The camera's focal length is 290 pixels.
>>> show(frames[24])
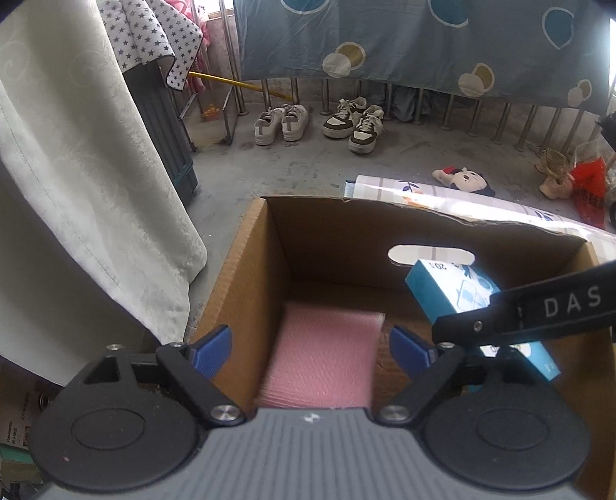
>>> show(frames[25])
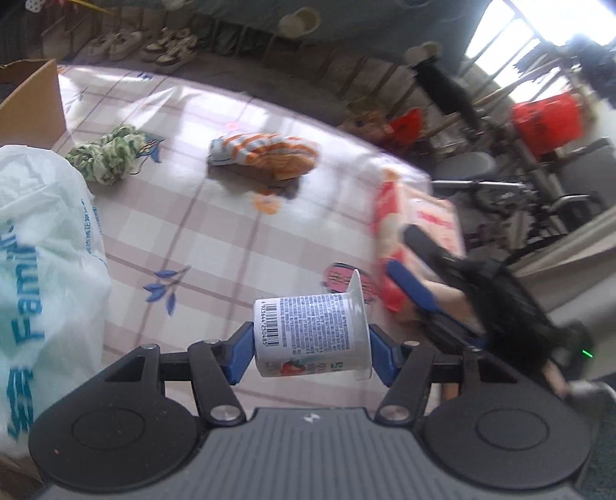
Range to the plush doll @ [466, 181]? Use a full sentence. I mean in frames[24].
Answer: Measured from the camera, the plush doll @ [466, 181] is 82.1 cm away.
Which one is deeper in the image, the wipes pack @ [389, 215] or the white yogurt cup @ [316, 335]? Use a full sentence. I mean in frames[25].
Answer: Checking the white yogurt cup @ [316, 335] against the wipes pack @ [389, 215], the farther from the camera turns out to be the wipes pack.
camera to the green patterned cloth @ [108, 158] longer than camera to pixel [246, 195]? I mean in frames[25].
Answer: no
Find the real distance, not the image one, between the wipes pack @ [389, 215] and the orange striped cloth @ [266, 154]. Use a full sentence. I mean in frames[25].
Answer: From the wipes pack @ [389, 215] to the orange striped cloth @ [266, 154] it is 16.7 cm.
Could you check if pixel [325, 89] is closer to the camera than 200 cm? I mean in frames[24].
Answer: yes
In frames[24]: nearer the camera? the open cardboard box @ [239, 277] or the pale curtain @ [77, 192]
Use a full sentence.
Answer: Between the open cardboard box @ [239, 277] and the pale curtain @ [77, 192], the one more in the foreground is the open cardboard box.
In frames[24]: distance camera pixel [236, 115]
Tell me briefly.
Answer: Measured from the camera, pixel [236, 115] is 129.3 cm away.
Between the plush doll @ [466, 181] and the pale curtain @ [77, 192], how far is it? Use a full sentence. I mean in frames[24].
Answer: A straight line from the pale curtain @ [77, 192] to the plush doll @ [466, 181] would be 101.6 cm long.
